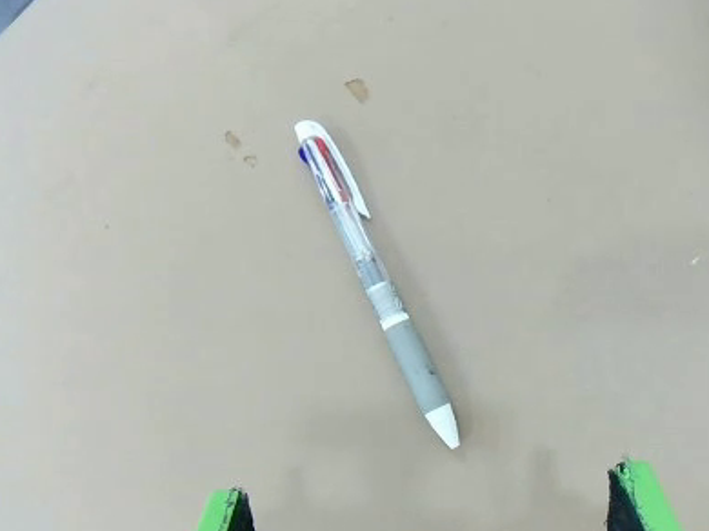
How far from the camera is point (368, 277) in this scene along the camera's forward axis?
0.815ft

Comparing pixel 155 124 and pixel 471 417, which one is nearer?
pixel 471 417

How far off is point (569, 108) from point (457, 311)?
0.093m

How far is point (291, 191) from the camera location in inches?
10.64

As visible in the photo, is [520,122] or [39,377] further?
[39,377]

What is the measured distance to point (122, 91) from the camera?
0.990ft

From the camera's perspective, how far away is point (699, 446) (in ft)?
0.706

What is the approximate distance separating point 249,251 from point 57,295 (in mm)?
102

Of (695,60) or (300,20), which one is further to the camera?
(300,20)

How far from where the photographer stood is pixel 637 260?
0.764 feet

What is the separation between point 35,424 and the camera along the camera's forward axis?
284 millimetres

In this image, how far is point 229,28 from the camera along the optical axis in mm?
293

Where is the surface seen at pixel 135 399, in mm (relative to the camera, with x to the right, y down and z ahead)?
(-96, 57, 273)

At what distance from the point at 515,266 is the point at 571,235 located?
25 mm

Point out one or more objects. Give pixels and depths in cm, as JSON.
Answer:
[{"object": "white pen", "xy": [375, 282], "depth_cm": 24.8}]

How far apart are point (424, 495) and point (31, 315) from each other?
0.663ft

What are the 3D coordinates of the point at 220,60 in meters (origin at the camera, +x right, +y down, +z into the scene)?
(-0.062, -0.094, 0.291)

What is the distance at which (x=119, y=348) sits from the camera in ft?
0.914
